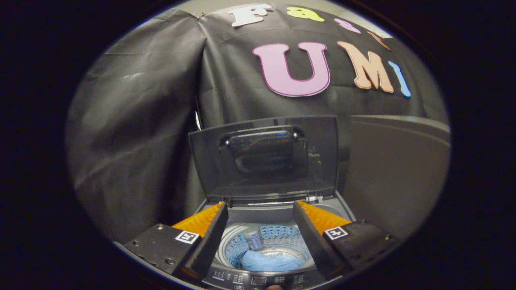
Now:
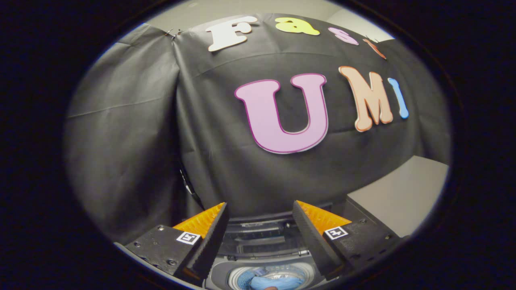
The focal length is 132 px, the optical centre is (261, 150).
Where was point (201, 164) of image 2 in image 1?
[217, 101]
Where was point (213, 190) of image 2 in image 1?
[223, 122]
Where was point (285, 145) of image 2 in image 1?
[293, 89]
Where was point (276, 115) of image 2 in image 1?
[286, 67]
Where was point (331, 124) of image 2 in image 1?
[333, 78]
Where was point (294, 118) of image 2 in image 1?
[301, 70]
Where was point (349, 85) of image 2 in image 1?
[347, 53]
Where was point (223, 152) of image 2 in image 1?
[238, 95]
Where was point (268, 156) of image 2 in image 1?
[278, 97]
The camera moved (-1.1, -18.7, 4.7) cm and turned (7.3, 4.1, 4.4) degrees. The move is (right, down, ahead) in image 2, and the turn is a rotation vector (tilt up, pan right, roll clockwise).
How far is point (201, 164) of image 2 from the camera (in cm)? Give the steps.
Same point in image 1: (217, 101)
Lens distortion: too large to triangulate
Depth ≈ 39.6 cm
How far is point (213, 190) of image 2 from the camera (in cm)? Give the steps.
Same point in image 1: (223, 122)
Lens distortion: too large to triangulate
Depth ≈ 41.0 cm
